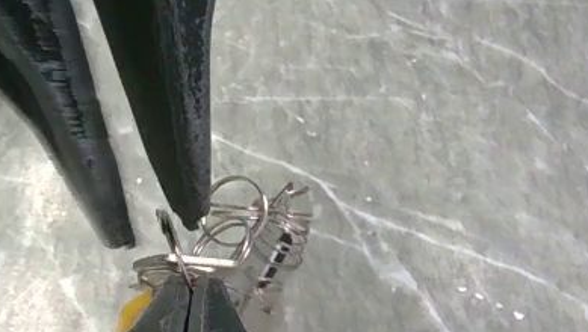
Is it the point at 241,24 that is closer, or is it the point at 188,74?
the point at 188,74

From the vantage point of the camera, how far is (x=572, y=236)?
0.364 m

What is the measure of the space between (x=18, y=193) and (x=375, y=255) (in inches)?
7.68

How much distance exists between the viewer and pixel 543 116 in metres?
0.402

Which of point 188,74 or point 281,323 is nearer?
point 188,74

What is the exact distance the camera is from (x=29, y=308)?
0.314 meters

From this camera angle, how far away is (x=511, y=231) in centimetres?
36.2

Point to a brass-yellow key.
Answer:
(133, 311)

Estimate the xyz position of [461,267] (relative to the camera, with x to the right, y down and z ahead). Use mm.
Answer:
(86, 53, 349)

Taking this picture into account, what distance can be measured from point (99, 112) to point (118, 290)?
23.4cm

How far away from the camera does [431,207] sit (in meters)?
0.365

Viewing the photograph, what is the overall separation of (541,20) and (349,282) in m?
0.222

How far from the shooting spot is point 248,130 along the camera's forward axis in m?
0.378

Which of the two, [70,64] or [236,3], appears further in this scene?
[236,3]

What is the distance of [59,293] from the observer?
31.9 cm

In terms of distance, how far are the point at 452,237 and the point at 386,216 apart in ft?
0.119

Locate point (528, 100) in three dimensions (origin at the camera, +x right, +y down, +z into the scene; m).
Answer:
(0.136, -0.038, 0.407)

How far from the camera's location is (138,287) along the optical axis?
325 millimetres
